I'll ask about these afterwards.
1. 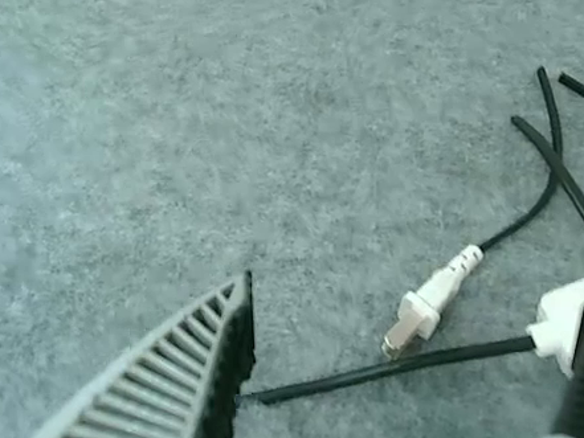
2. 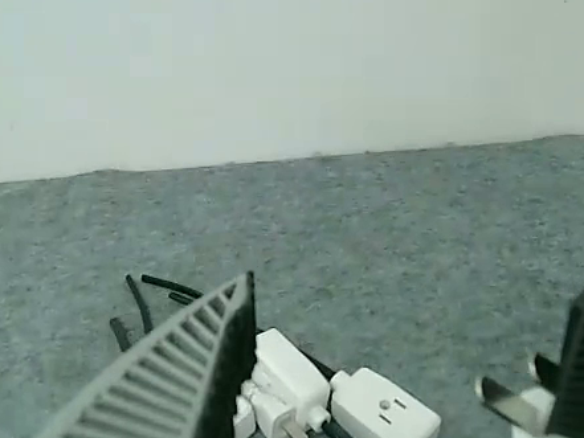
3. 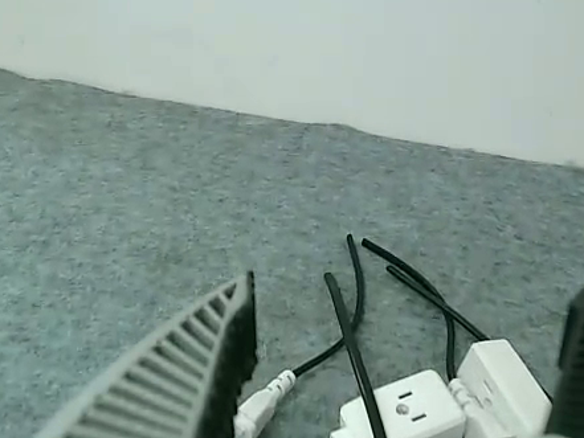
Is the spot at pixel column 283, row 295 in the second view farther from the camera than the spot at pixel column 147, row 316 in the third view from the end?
yep
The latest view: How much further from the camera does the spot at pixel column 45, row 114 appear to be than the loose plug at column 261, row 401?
19.3 cm
